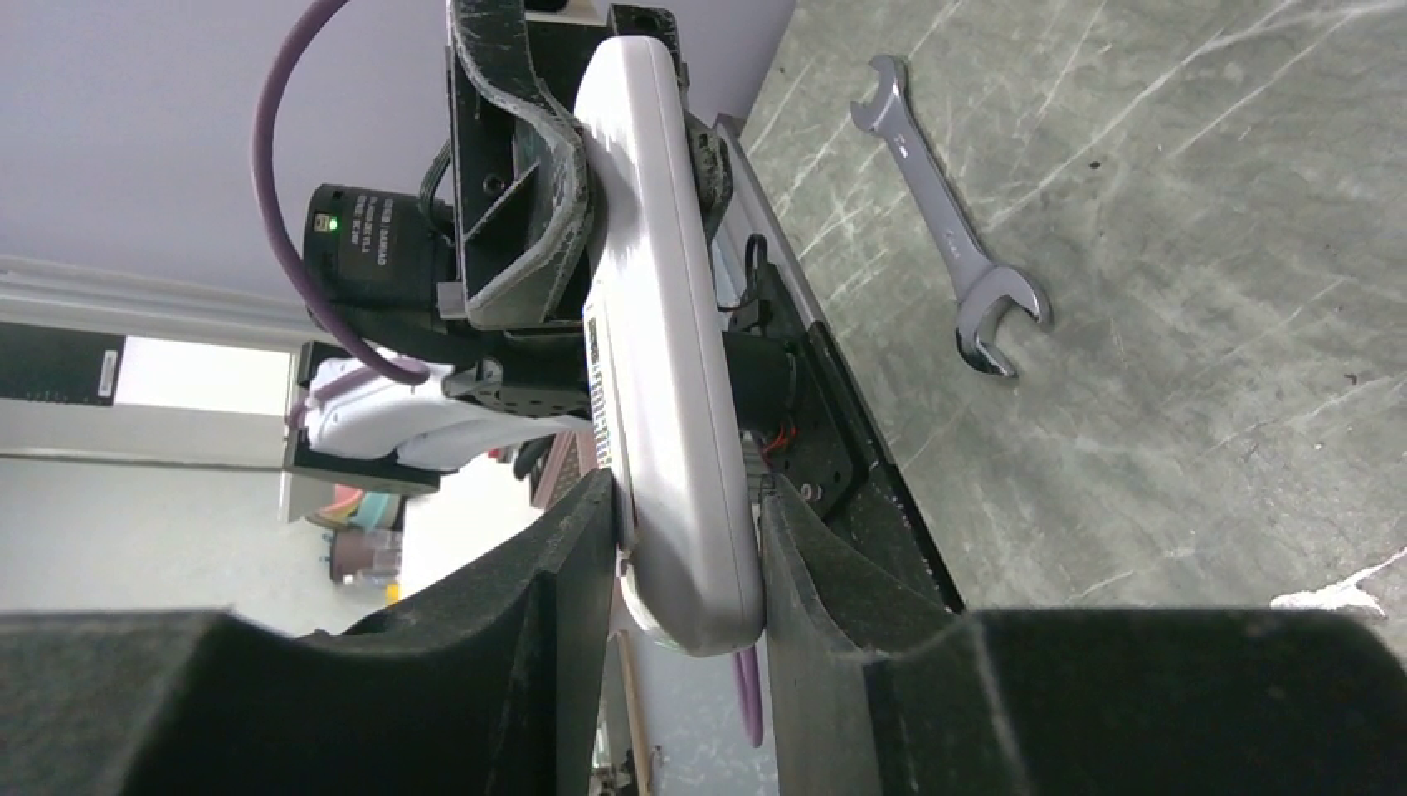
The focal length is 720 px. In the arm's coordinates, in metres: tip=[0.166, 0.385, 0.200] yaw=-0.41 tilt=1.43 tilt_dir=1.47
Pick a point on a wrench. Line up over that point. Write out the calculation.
Wrench: pixel (994, 286)
Where the gripper would land: (1245, 543)
Offset right in the picture ≈ -0.070 m
Offset up in the picture ≈ 0.122 m
Picture right, in the arm's axes = (cos(yaw), sin(yaw)) = (cos(-0.41), sin(-0.41)) = (0.917, -0.399)
Picture up, in the arm's axes = (-sin(yaw), cos(yaw)) = (0.399, 0.917)
Move = offset right × picture right + offset up × picture up = -0.070 × (0.917, -0.399) + 0.122 × (0.399, 0.917) = (-0.016, 0.140) m
New position = tip + move = (0.166, 0.385) + (-0.016, 0.140) = (0.150, 0.525) m
Length of the move = √((-0.016)² + 0.140²) = 0.141 m
Lined up before moving (within 0.02 m)? 0.141 ≥ 0.02, so no
